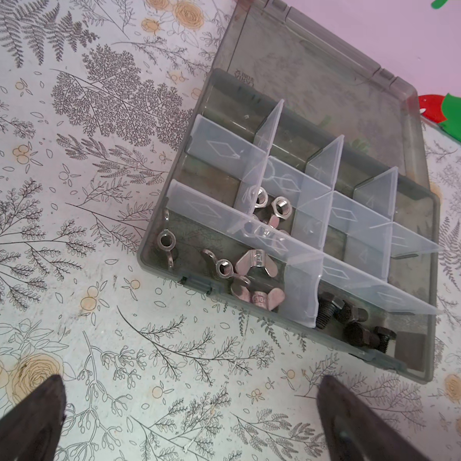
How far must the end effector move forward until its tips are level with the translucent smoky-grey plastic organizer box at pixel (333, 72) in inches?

14.6 inches.

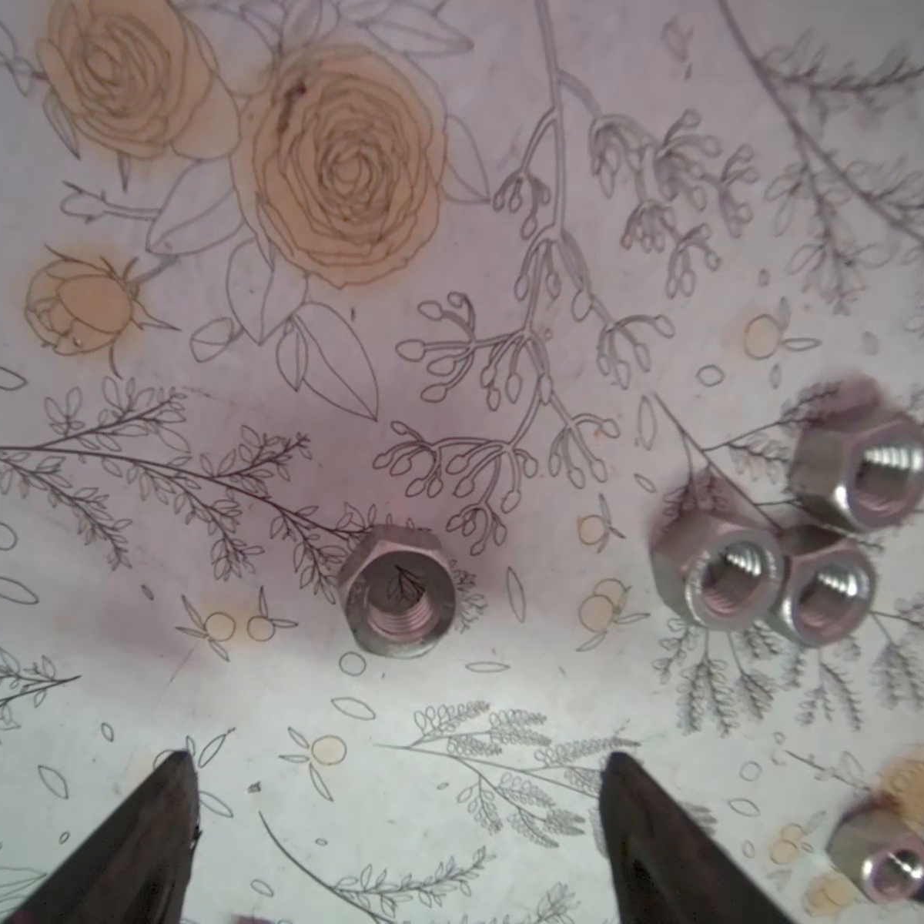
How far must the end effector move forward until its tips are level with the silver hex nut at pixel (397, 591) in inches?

1.1 inches.

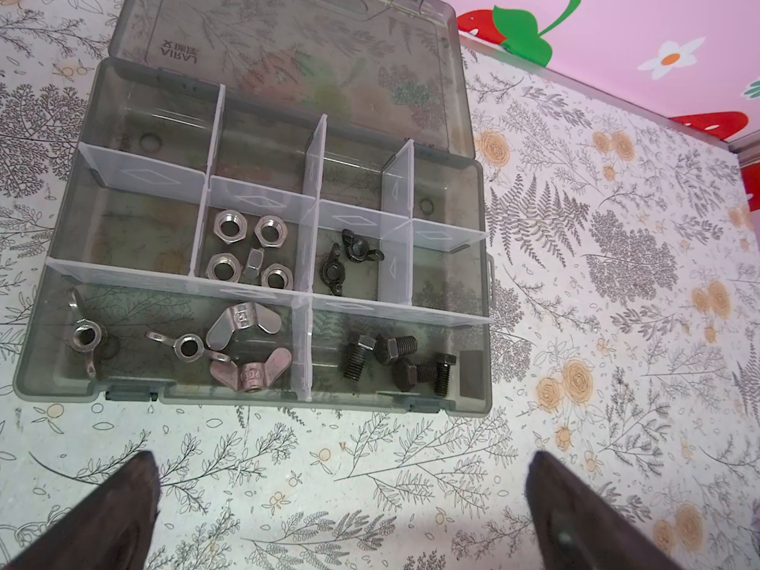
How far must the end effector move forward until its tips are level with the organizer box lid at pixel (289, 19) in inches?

13.8 inches.

